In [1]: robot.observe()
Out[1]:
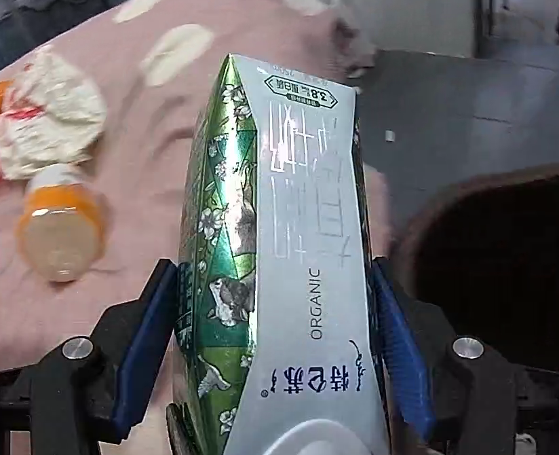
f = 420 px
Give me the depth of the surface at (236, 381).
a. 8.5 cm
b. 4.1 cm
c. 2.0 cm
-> a
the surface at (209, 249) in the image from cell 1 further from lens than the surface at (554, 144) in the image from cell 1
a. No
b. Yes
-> a
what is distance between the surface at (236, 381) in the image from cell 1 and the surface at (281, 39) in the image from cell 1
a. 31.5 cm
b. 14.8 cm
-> a
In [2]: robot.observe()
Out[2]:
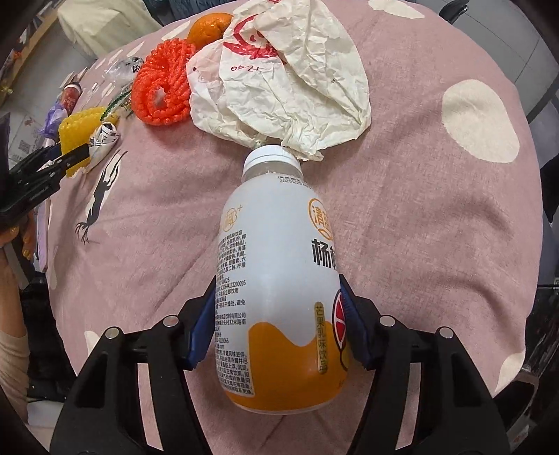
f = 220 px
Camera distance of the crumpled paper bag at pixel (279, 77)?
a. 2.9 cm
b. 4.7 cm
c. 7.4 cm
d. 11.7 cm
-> d
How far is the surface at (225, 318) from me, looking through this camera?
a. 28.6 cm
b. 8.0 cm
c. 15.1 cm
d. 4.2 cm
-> b
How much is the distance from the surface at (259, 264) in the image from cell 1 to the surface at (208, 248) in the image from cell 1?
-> 1.3 cm
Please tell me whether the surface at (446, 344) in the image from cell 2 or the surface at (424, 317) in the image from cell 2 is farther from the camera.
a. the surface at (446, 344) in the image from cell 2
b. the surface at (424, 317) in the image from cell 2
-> b
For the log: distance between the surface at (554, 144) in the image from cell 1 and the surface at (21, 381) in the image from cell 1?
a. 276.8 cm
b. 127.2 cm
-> b
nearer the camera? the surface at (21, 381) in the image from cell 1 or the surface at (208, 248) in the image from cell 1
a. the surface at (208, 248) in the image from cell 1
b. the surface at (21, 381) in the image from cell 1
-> b
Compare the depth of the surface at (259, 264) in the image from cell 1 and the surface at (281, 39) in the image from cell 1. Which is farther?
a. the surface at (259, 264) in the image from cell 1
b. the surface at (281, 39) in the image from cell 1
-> b
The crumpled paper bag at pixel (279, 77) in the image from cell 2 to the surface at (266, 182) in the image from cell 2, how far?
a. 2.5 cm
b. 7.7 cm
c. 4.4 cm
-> b
